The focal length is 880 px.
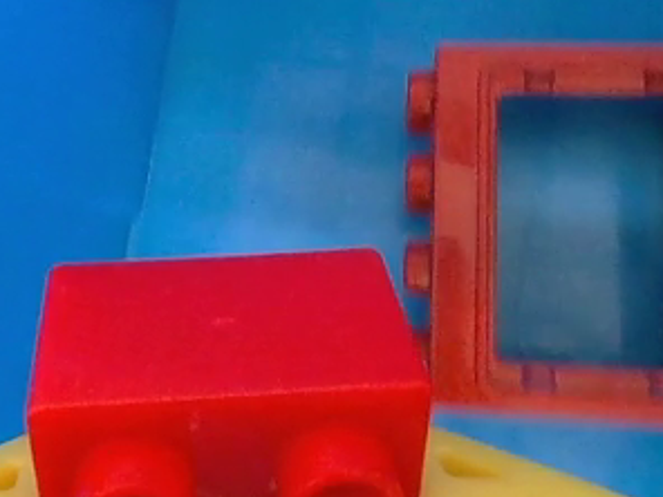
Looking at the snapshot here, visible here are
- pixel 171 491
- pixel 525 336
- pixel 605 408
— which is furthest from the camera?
pixel 525 336

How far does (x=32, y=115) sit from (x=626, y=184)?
0.379ft

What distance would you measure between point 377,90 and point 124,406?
0.446ft

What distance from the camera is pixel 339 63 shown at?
187mm

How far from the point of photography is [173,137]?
0.189 metres

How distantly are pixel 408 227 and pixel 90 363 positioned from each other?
0.126 metres

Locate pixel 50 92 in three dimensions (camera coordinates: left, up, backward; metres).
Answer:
(0.045, 0.025, -0.135)

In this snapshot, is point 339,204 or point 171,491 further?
point 339,204

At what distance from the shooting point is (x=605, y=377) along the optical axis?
15.3 cm

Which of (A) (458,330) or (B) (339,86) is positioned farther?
(B) (339,86)

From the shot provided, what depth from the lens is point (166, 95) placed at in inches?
7.44

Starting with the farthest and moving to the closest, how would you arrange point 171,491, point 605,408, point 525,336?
point 525,336
point 605,408
point 171,491

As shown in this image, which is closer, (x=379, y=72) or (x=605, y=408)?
(x=605, y=408)

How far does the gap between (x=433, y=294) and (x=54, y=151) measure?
0.226 ft

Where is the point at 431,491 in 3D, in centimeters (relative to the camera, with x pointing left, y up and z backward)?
(-0.8, -2.1, -8.0)

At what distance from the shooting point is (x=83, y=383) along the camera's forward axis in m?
0.062

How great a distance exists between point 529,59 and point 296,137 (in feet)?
0.175

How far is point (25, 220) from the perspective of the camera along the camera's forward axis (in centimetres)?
13.4

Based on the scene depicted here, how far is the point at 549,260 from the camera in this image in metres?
0.183

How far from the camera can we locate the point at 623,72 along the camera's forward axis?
0.156 metres

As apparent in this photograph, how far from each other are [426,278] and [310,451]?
0.094 meters

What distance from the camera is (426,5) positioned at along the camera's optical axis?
185mm

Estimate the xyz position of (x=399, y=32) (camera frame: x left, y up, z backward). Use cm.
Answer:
(-1.4, 4.6, -18.6)
